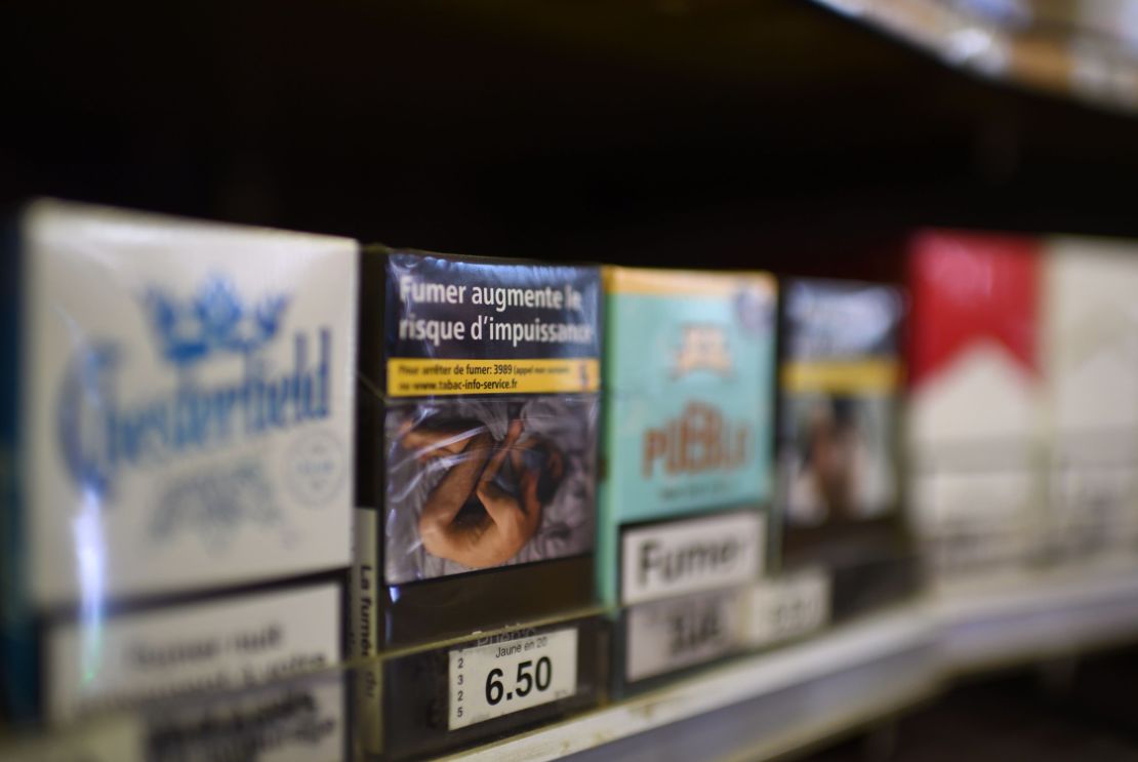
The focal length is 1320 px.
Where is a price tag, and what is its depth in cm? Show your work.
Pixel: (511, 676)
Edges: (451, 697), (576, 651)
Span in pixels = √((576 − 451)² + (697 − 651)²) = 133 px
True span ≈ 2.6 cm
Distance = focal length × true span ÷ span in pixels = 1320 × 2.6 ÷ 133 = 25.8 cm
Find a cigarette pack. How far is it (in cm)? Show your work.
Pixel: (683, 463)
Edges: (673, 668), (696, 275)
Span in pixels = √((696 − 673)² + (668 − 275)²) = 394 px
True span ≈ 8.8 cm
Distance = focal length × true span ÷ span in pixels = 1320 × 8.8 ÷ 394 = 29.5 cm
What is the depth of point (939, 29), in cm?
32.9
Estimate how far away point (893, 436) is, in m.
0.354
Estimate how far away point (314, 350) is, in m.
0.237
